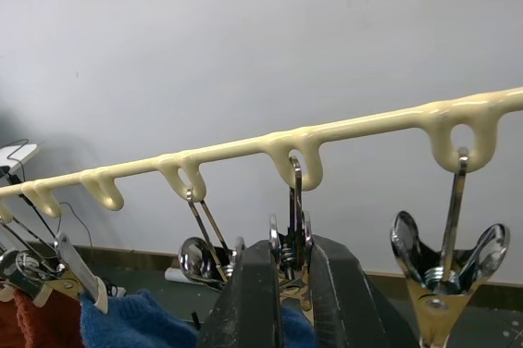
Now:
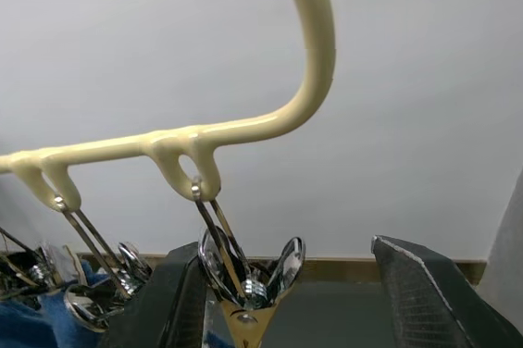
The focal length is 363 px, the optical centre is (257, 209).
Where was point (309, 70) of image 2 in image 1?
moved
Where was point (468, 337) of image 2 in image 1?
on the gripper
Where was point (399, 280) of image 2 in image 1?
on the gripper
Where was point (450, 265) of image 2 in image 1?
on the gripper
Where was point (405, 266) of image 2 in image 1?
on the gripper
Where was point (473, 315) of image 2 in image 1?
on the gripper
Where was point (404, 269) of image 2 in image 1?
on the gripper
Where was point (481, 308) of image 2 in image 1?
on the gripper
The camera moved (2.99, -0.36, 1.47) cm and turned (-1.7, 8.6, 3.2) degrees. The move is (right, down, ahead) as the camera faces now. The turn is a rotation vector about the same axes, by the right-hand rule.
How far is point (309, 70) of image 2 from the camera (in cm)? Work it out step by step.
Match in image 1: it moved, so can't triangulate
Estimated depth ≈ 8.1 cm
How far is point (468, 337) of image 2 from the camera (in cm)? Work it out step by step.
Match in image 1: it moves with the camera, so can't triangulate
Estimated depth ≈ 6.2 cm
